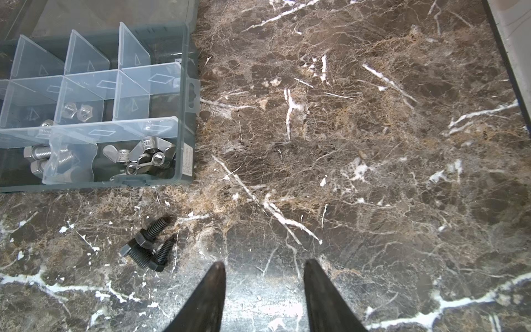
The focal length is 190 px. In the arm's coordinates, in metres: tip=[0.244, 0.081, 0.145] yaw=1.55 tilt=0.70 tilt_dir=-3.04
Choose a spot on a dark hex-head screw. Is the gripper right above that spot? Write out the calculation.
Dark hex-head screw: at (159, 259)
Where the gripper would land: (275, 235)
Offset right in the picture ≈ -0.138 m
Offset up in the picture ≈ -0.025 m
Picture right, in the arm's axes = (cos(yaw), sin(yaw)) = (cos(1.55), sin(1.55)) = (0.021, 1.000)
Picture up, in the arm's axes = (-sin(yaw), cos(yaw)) = (-1.000, 0.021)
Move = offset right × picture right + offset up × picture up = -0.138 × (0.021, 1.000) + (-0.025) × (-1.000, 0.021) = (0.022, -0.139) m
Target = tip + move = (0.244, 0.081) + (0.022, -0.139) = (0.266, -0.058) m
Length of the move = √(0.022² + (-0.139)²) = 0.141 m
Lined up (within 0.02 m)? 0.141 ≥ 0.02, so no
